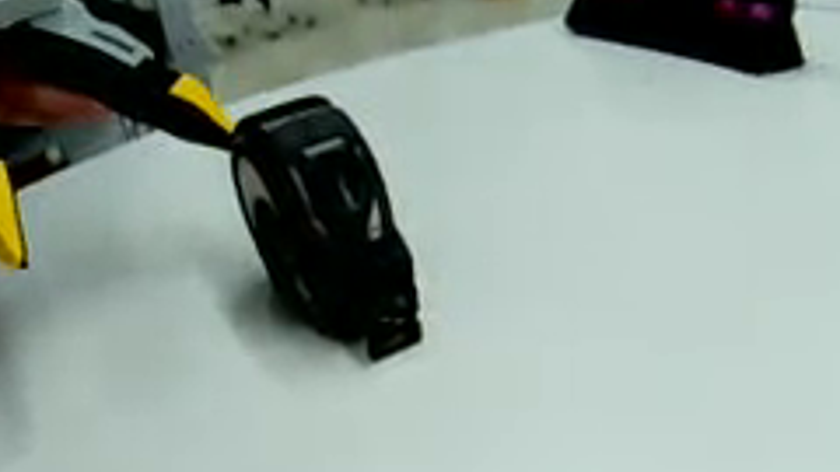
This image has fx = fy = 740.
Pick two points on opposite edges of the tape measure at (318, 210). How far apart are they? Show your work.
Physical size ≈ 10.8 cm
Edges: (279, 106), (374, 358)
Size in the image = √((374 - 279)² + (358 - 106)²) = 269 px
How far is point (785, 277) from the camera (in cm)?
27.1
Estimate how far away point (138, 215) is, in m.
0.46
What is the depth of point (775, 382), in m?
0.23
